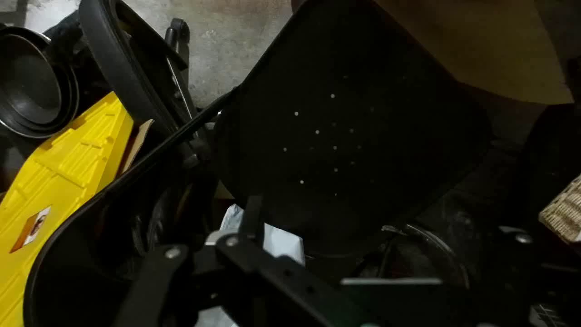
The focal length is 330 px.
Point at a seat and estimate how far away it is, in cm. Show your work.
Location: (363, 118)
Edges: (267, 212), (423, 50)
Size in the image = √((423 - 267)² + (212 - 50)²) = 225 px
True size ≈ 39.7 cm
Depth = focal length · true size / size in the image = 330 · 39.7 / 225 = 58.2 cm
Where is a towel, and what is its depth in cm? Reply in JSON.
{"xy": [282, 243], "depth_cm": 62.3}
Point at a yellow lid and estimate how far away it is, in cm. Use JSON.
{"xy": [68, 168], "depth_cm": 79.8}
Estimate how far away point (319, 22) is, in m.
0.526
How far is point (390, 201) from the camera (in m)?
0.604
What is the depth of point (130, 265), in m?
0.681
